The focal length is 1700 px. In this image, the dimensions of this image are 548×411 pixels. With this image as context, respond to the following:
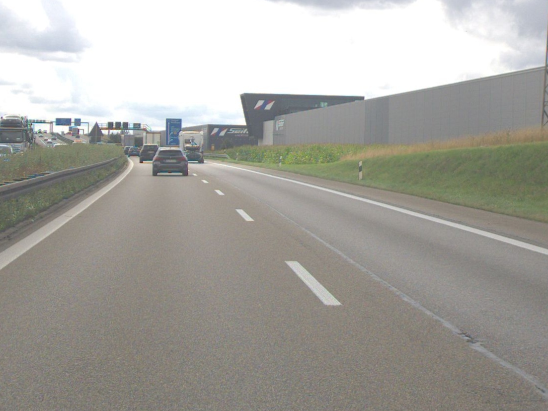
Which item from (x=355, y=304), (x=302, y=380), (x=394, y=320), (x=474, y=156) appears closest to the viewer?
(x=302, y=380)

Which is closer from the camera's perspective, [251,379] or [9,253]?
[251,379]

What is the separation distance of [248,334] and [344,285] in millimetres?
4837

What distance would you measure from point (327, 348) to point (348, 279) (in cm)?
649

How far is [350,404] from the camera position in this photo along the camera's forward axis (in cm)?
1005

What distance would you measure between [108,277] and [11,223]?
965cm

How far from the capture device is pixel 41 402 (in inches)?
393

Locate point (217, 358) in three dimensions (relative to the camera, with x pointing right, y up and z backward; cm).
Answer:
(-40, -108, -1216)

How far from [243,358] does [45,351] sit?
1499mm

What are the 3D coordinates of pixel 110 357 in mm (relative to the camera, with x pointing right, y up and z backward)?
(-1172, -1075, -12154)

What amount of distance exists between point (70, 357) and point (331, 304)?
184 inches

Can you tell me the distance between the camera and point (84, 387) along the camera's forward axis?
35.0ft

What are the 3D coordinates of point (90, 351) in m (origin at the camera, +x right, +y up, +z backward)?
(-1.35, -1.06, -12.52)

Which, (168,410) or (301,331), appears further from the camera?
(301,331)

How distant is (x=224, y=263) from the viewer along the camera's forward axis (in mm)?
21747

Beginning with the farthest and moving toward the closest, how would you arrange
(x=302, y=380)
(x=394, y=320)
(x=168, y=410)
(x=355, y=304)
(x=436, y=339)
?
(x=355, y=304) > (x=394, y=320) > (x=436, y=339) > (x=302, y=380) > (x=168, y=410)

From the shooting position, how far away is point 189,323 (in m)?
14.5

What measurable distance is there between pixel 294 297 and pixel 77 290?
2.39m

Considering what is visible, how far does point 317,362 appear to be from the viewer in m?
12.0

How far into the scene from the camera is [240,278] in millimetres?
19335

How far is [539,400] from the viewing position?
10330mm

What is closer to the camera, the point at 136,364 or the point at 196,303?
the point at 136,364

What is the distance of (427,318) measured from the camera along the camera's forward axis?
49.2 feet
